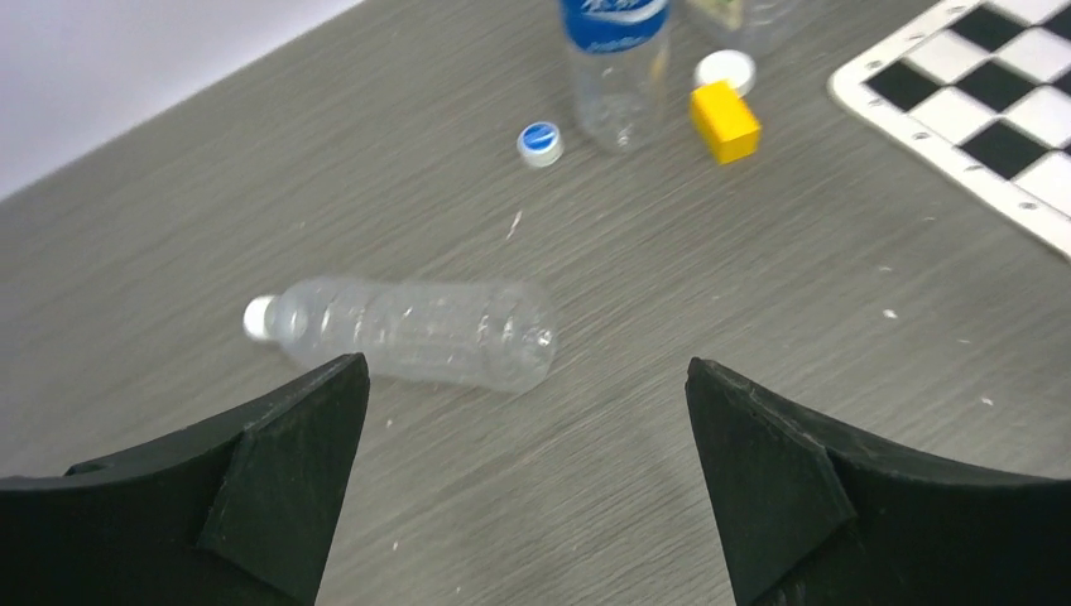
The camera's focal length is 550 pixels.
Can you tell me whether the bottle near (447, 333) or the bluish-white cap near (541, 138) is smaller in real life? the bluish-white cap
In terms of the image's left and right, which way does the bluish-white cap near (541, 138) go to reach the white round screw cap near (726, 63)? right
The bottle near (447, 333): which way does the white round screw cap near (726, 63) have to move to get there, right or left? left
In the image, should the bluish-white cap near (541, 138) move up or down to reach the bottle near (447, 333)? down
For the white round screw cap near (726, 63) to reach the bottle near (447, 333), which vertical direction in the image does it need to move? down
